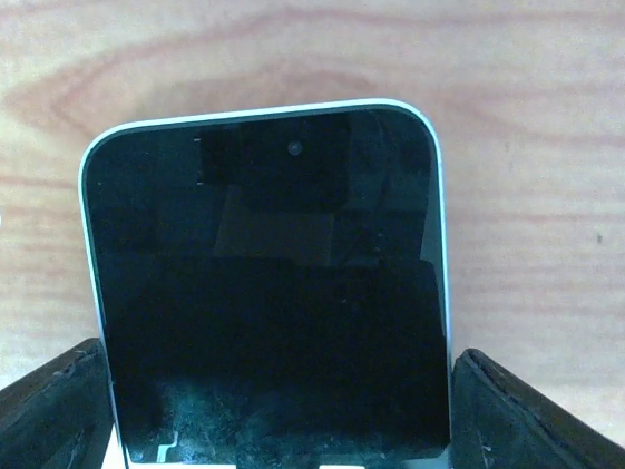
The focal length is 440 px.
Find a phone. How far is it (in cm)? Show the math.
Location: (266, 243)
Opposite edges: (96, 304), (447, 288)
Apparent size = sqrt((447 - 96)^2 + (304 - 288)^2) = 351 px
Physical size ≈ 7.0 cm
Distance from the camera = focal length * physical size / apparent size = 440 * 7.0 / 351 = 8.8 cm
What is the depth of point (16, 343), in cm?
9.6
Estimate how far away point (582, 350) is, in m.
0.101
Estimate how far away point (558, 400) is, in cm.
10.2
